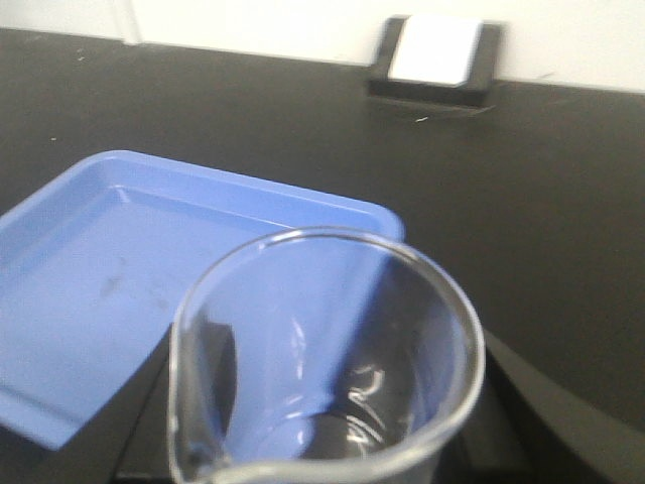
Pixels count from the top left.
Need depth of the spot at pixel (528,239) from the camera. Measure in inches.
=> roughly 16.4 inches
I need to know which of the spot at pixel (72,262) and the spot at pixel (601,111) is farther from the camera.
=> the spot at pixel (601,111)
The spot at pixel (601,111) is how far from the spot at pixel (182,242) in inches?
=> roughly 18.8 inches
